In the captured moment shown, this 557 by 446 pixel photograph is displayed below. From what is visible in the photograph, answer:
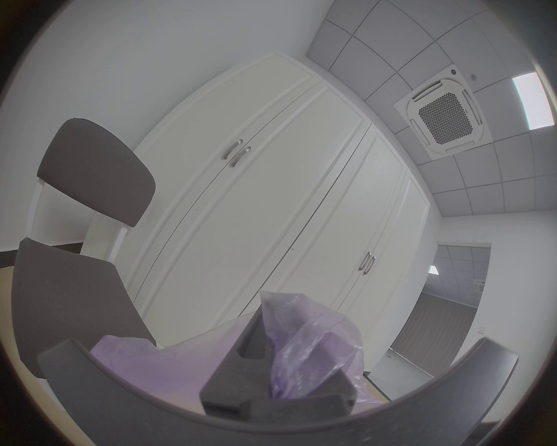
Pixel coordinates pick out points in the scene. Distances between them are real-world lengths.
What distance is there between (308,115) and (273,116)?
17.8cm

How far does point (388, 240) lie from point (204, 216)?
3.046 feet

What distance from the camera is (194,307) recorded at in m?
0.506

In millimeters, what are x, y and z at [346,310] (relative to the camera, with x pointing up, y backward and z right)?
(-441, -663, 348)

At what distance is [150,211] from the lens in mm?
474

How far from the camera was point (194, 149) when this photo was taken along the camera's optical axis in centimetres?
51.4

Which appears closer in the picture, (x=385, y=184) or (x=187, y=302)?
(x=187, y=302)

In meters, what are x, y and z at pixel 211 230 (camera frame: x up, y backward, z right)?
(-0.026, -0.530, -0.247)

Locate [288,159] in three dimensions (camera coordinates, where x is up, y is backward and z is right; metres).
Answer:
(0.271, -0.601, 0.042)

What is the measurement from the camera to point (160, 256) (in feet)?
1.579

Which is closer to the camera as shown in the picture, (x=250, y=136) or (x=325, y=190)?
(x=250, y=136)

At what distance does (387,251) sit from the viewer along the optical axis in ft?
2.389

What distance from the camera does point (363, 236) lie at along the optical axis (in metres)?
0.684

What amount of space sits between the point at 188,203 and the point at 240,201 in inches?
7.84

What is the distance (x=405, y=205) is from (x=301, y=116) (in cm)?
81.3

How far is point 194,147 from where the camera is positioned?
51.4cm

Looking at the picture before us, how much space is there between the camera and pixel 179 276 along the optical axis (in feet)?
1.631

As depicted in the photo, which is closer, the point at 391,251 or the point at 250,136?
the point at 250,136

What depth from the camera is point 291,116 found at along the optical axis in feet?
2.001

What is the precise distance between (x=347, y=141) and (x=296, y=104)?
1.048ft

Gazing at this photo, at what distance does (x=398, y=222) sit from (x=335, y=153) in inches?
22.01
